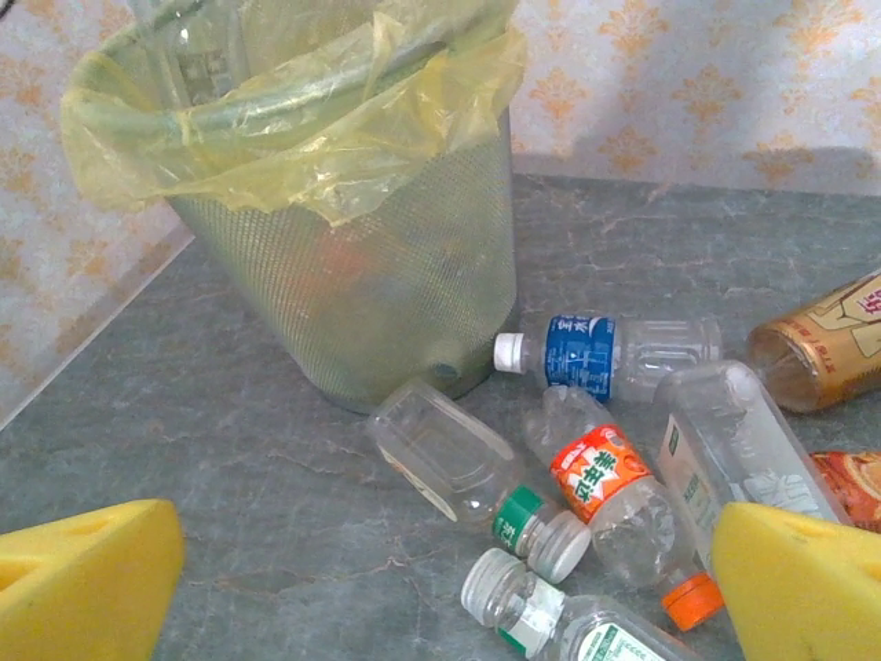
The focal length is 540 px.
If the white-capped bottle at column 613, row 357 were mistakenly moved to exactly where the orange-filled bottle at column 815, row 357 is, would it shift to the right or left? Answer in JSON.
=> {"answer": "right"}
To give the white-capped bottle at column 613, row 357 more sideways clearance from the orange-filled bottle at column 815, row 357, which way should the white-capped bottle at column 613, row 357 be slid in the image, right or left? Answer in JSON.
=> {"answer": "left"}
